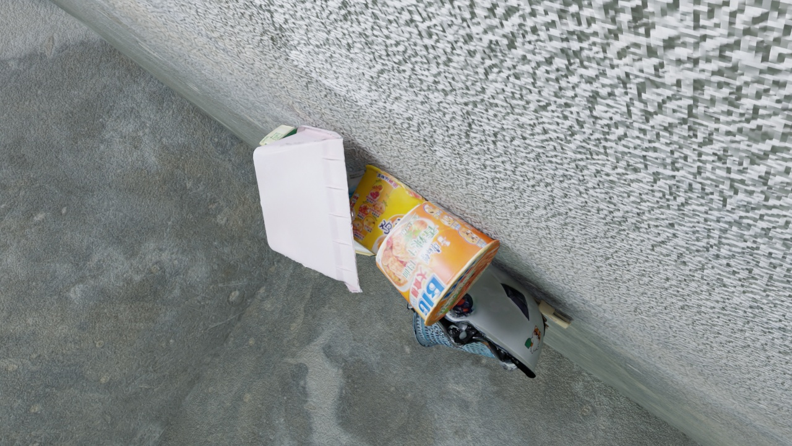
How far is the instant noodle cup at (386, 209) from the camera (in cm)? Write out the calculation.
Opposite edges: (404, 184), (356, 252)
Physical span ≈ 12.9 cm
Span in the image = √((404 - 356)² + (252 - 184)²) = 83 px
Focal length ≈ 570 px
Distance from the camera = focal length × physical span / span in the image = 570 × 12.9 / 83 = 88.6 cm
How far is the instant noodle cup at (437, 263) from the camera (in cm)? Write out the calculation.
Opposite edges: (493, 239), (425, 324)
Physical span ≈ 15.0 cm
Span in the image = √((493 - 425)² + (324 - 239)²) = 109 px
Distance from the camera = focal length × physical span / span in the image = 570 × 15.0 / 109 = 78.4 cm
